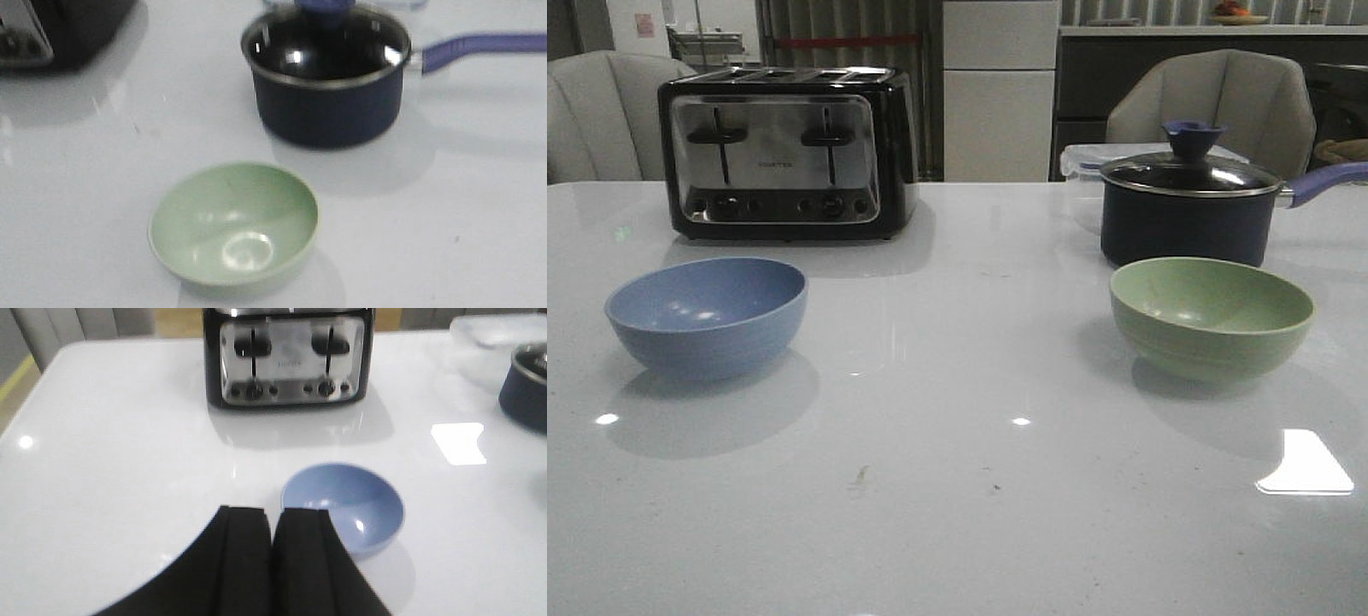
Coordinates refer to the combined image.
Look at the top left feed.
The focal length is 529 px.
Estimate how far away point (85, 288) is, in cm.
44.4
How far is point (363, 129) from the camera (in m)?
0.55
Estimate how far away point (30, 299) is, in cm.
43.6
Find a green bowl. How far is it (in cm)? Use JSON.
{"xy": [236, 226], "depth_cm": 49.4}
